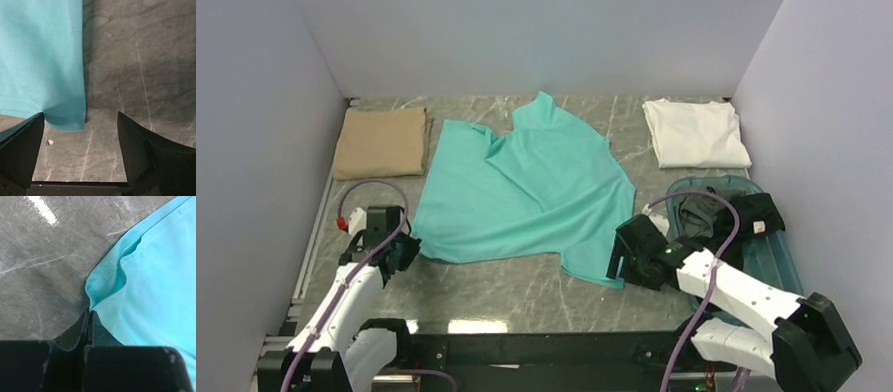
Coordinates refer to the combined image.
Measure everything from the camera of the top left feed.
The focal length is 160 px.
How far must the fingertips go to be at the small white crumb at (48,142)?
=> 2.7 in
